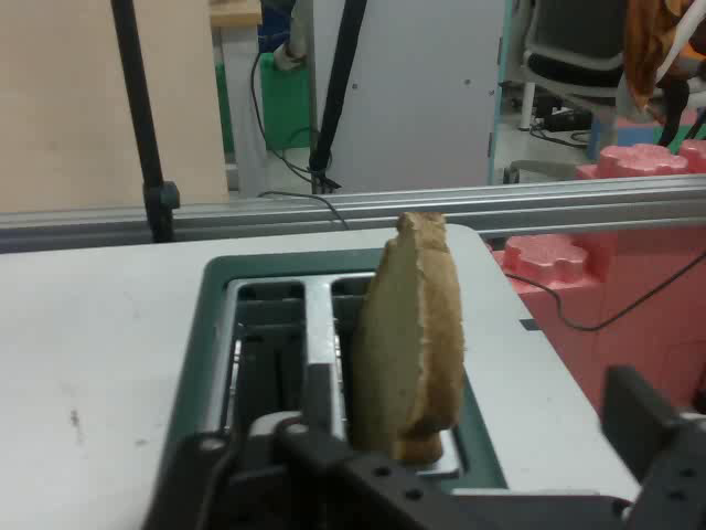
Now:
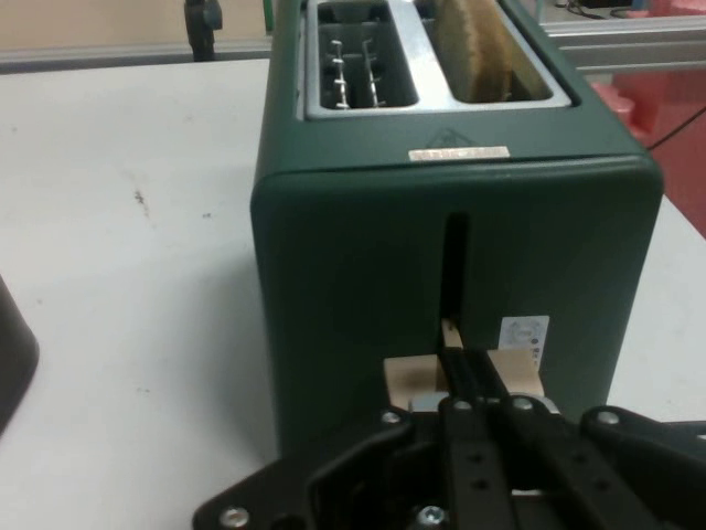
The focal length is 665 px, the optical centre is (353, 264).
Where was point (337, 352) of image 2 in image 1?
out of view
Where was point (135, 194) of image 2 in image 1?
[70, 415]
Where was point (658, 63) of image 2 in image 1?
[605, 223]
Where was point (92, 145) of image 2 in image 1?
[35, 349]
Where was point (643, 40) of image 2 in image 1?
[589, 203]
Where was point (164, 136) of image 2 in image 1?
[110, 337]
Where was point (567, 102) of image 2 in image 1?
[457, 465]
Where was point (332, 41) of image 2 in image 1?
[255, 316]
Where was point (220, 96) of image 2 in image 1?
[171, 287]
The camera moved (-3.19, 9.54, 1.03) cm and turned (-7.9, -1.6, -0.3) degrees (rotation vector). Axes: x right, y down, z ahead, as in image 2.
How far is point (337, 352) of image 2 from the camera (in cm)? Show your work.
Match in image 1: out of view, so can't triangulate
Estimated depth ≈ 23.9 cm
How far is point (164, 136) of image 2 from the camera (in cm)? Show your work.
Match in image 1: (110, 337)
Lens distortion: small
Without the rotation = (110, 337) rotated by (7.9, 1.6, 0.3) degrees = (132, 244)
Parallax in y = 244 − 136 = 108 px
Pixels from centre = 244 − 264 = -20 px
Depth = (focal length × move down − pixels from centre × move ahead) / parallax = (665 × 9.54 − (-20) × 1.03) / 108 = (6344.1 − (-20.6)) / 108 = 6364.7 / 108 = 58.9 cm
